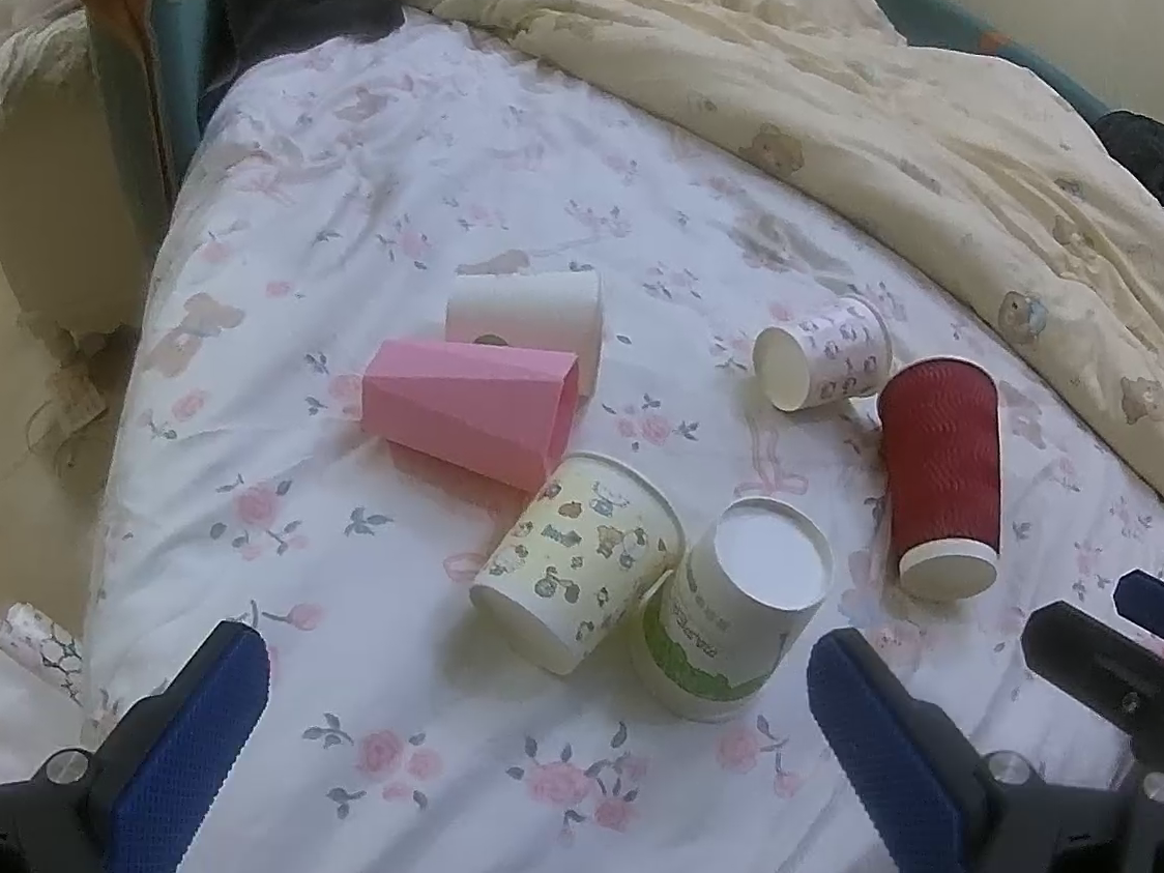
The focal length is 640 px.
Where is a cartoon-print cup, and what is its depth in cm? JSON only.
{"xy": [598, 533], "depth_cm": 23.9}
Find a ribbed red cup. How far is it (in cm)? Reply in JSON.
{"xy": [937, 407], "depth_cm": 32.5}
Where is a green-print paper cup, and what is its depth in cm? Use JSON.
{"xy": [719, 627], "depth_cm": 22.1}
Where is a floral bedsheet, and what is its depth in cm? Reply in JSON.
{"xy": [455, 855], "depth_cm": 19.7}
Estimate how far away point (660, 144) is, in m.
0.58
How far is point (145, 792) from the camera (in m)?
0.06
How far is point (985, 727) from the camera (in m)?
0.24
